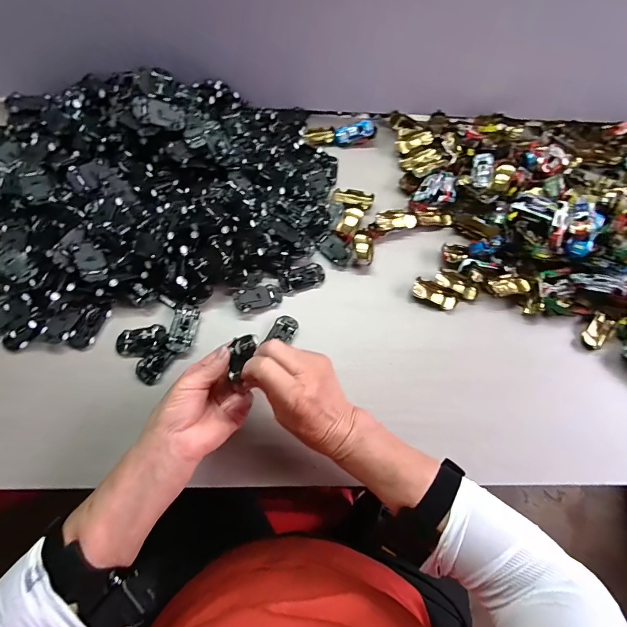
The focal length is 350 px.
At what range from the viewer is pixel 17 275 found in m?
0.42

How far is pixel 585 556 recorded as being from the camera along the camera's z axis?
1.05 metres

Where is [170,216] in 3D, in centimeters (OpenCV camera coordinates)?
(-17.8, -12.2, 44.3)

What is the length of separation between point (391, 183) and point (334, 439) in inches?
16.70

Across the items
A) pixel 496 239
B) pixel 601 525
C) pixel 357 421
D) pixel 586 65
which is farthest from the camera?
pixel 601 525

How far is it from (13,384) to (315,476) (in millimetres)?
377

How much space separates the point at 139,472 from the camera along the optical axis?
0.31 m

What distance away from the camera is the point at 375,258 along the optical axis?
519 mm

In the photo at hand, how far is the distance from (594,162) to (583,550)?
3.651 ft

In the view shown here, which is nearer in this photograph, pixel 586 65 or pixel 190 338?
pixel 190 338

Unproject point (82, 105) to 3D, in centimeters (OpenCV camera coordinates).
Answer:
(-31.9, -28.8, 49.1)

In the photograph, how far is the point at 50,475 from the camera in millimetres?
390

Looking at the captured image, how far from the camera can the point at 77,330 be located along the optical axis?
44.4 cm

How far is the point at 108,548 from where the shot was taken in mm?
297

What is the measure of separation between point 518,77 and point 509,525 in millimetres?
1271

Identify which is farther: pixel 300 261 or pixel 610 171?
pixel 610 171

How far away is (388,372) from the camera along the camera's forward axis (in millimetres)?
467

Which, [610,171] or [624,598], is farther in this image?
[624,598]

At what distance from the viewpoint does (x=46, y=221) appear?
17.41 inches

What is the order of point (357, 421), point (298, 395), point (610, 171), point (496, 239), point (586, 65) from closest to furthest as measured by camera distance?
point (298, 395) < point (357, 421) < point (496, 239) < point (610, 171) < point (586, 65)

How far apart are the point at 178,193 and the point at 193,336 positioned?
219 mm

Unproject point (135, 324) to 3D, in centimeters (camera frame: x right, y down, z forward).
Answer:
(-22.7, 1.4, 45.2)

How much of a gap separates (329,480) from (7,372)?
40.8 cm
